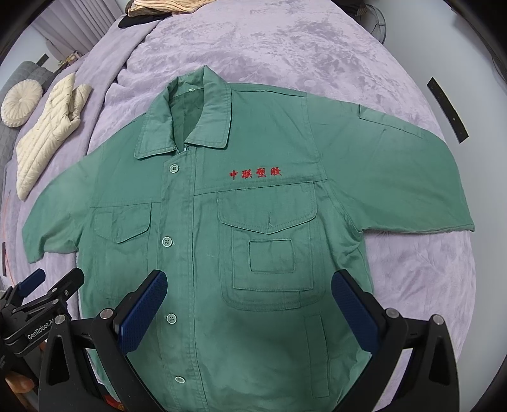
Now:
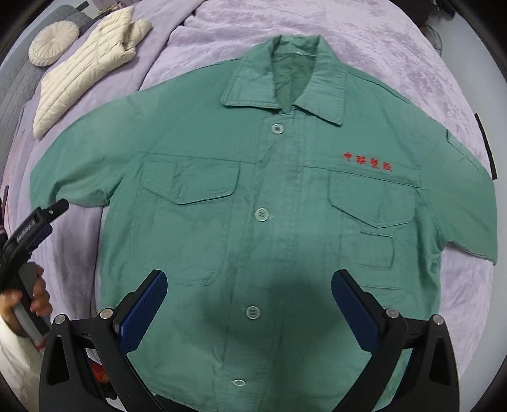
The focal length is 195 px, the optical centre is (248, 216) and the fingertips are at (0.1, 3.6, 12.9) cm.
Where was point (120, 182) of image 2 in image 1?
[82, 232]
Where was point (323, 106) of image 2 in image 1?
[210, 134]
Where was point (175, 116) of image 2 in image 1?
[109, 174]
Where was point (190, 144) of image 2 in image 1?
[120, 196]
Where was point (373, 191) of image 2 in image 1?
[261, 200]
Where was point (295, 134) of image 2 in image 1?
[187, 169]
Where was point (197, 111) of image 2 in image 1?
[121, 168]
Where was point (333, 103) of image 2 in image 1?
[220, 128]
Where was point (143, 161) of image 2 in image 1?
[94, 214]
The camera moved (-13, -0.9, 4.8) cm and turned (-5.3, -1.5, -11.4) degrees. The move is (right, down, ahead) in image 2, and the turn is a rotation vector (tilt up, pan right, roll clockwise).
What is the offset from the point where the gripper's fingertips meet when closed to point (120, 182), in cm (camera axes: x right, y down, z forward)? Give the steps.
Match in image 1: (82, 232)
Lens distortion: too large to triangulate
Depth ~ 24.4 cm
Right of the camera ~ -19.2 cm
Down from the camera ~ -5.1 cm
From the fingertips = (right, down, depth) - fingertips = (-19.2, -5.1, 24.4) - (0.1, 3.6, 12.9) = (-19.3, -8.7, 11.5) cm
Would closing now pinch that exact spot? no
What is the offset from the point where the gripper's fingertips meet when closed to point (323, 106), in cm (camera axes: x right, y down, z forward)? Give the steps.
Match in image 1: (210, 134)
Lens distortion: too large to triangulate
Depth ~ 23.2 cm
Right of the camera ~ 10.8 cm
Down from the camera ~ -15.8 cm
From the fingertips = (right, down, depth) - fingertips = (10.8, -15.8, 23.2) - (0.1, 3.6, 12.9) = (10.7, -19.4, 10.3) cm
Would closing now pinch that exact spot? no
